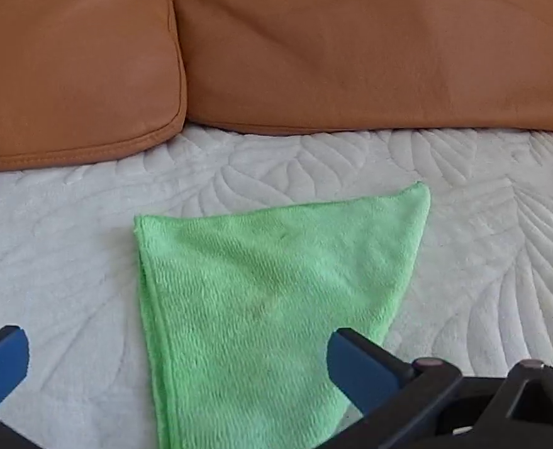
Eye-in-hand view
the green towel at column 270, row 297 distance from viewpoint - 25.9 cm
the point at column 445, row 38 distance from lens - 49.3 cm
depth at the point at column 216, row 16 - 45.8 cm
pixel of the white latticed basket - not visible
